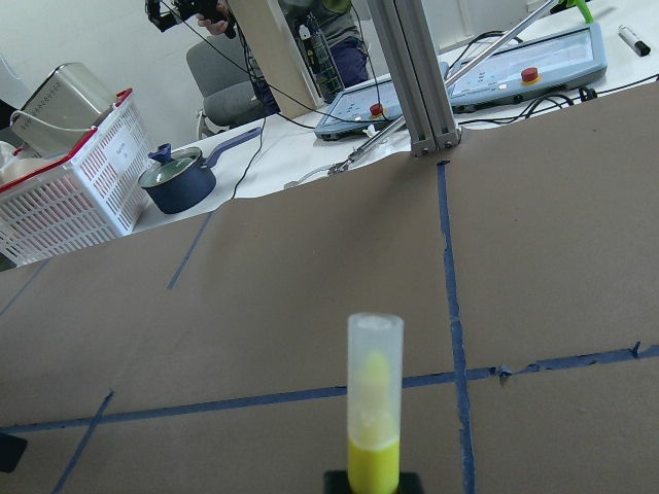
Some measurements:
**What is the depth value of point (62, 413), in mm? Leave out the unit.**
566

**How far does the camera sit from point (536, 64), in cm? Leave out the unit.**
93.0

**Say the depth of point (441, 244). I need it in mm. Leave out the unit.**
527

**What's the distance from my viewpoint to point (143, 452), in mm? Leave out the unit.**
467

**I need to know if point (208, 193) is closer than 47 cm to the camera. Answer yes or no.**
No.

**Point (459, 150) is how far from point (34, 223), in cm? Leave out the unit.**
93.5

